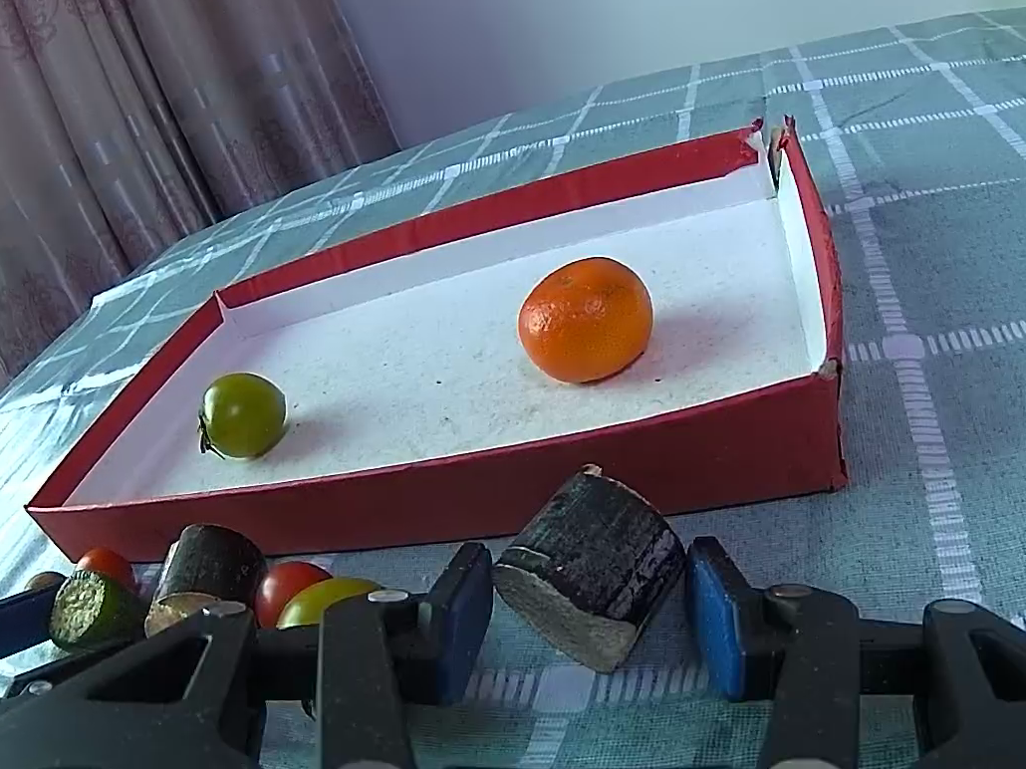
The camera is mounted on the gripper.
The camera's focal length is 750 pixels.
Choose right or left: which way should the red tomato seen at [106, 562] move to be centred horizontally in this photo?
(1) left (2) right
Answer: 2
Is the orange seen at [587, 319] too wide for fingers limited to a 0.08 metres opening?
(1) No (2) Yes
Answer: 1
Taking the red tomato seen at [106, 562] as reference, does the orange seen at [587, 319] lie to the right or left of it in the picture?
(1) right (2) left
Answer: 1
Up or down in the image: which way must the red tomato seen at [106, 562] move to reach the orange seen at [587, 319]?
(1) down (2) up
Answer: 2
